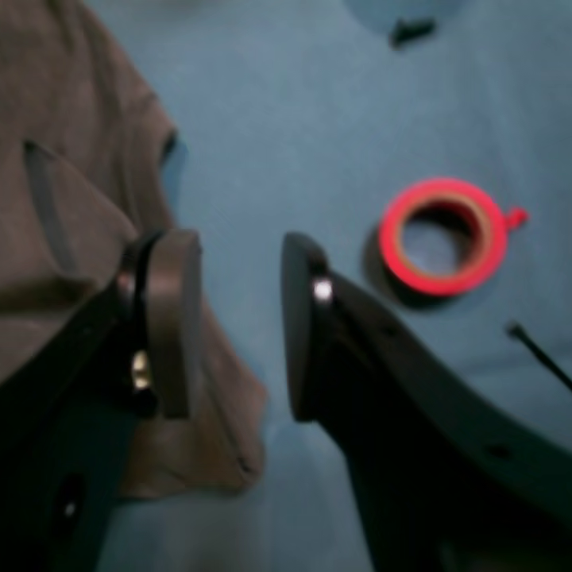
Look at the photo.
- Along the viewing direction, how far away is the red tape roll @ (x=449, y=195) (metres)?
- Maybe 0.179 m.
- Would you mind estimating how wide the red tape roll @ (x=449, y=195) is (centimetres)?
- I'd estimate 4.8 cm.
